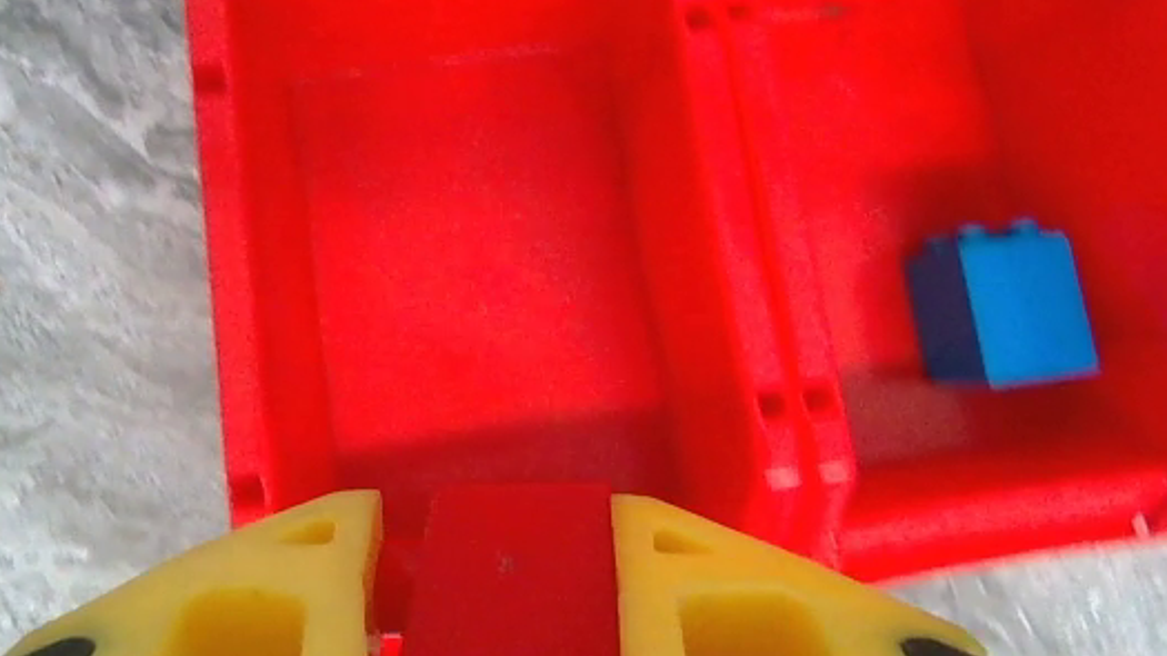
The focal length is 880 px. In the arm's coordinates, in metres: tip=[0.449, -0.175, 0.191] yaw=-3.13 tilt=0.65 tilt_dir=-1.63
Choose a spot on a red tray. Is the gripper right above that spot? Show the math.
Red tray: at (221, 243)
Spot straight below the gripper: (459, 455)
Offset right in the image ≈ -0.053 m
Offset up in the image ≈ 0.049 m
Image right, in the arm's axes = (cos(yaw), sin(yaw)) = (cos(-3.13), sin(-3.13)) = (-1.000, -0.012)
Image up, in the arm's axes = (-sin(yaw), cos(yaw)) = (0.012, -1.000)
Move = offset right × image right + offset up × image up = -0.053 × (-1.000, -0.012) + 0.049 × (0.012, -1.000) = (0.054, -0.048) m
New position = tip + move = (0.449, -0.175) + (0.054, -0.048) = (0.503, -0.223) m
Length of the move = √(0.054² + (-0.048)²) = 0.072 m
Lined up (within 0.02 m)? 0.072 ≥ 0.02, so no
